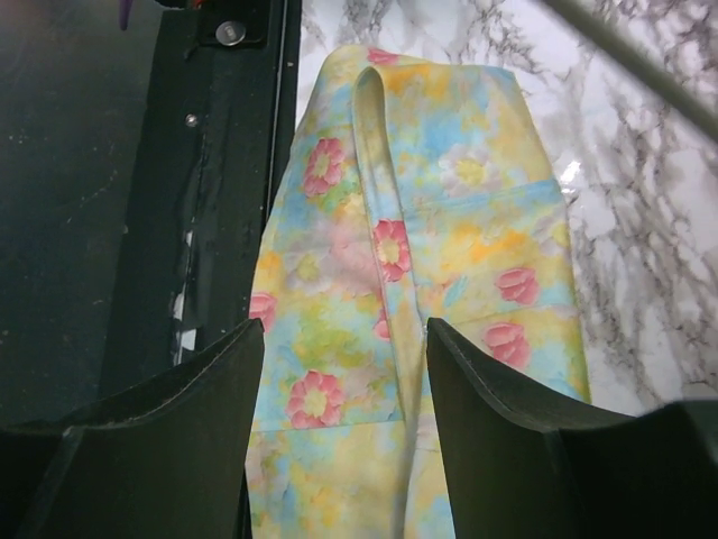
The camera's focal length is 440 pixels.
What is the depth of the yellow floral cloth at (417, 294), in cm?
33.3
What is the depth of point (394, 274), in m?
0.34
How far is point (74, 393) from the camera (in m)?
0.35
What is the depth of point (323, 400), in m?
0.34
